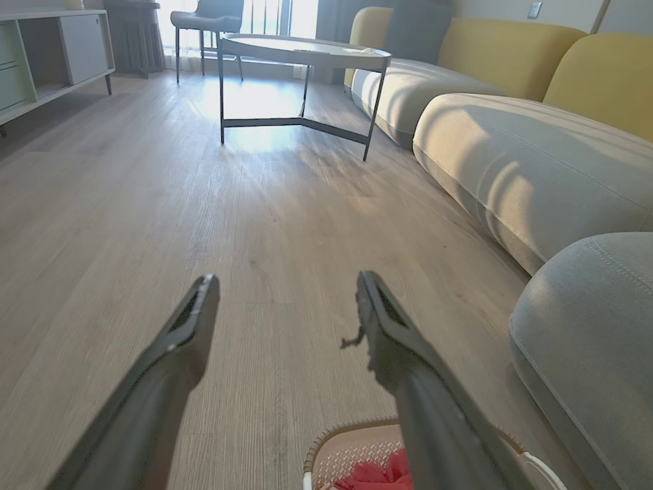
Pick the farther one: the round metal-legged table or the point at 560,56. Don't guess: give absent if it isn't shown.
=> The point at 560,56, by depth.
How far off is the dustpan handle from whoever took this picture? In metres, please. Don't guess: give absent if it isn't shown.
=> absent
What's the camera depth reading for the point at 423,151? In metres, please.
=> Depth: 1.58 m.
I need the actual distance from the point at 36,147 to the point at 278,244, not the on-screen one. In metres, please.
=> Just about 1.25 m.
Length of the straight line joining the point at 81,136 and the long yellow-backed sofa at 554,141? In metres, please. Don't guess: give absent if it isn't shown.
=> Roughly 1.91 m in a straight line.
